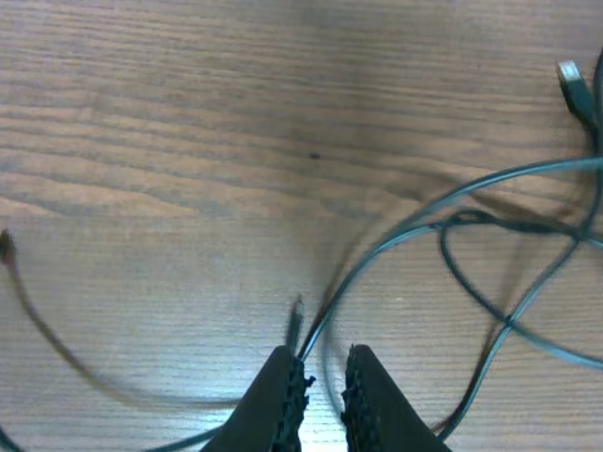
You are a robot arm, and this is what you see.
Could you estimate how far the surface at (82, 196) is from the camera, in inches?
That's 10.2 in.
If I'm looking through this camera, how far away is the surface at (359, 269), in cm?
About 26.1 cm from the camera.
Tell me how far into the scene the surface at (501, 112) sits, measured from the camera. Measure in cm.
About 27.7 cm from the camera.
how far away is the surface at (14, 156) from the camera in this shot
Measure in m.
I'd estimate 0.261 m.
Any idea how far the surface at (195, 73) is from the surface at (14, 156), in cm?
About 12.3 cm.
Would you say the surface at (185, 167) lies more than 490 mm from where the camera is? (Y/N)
N.
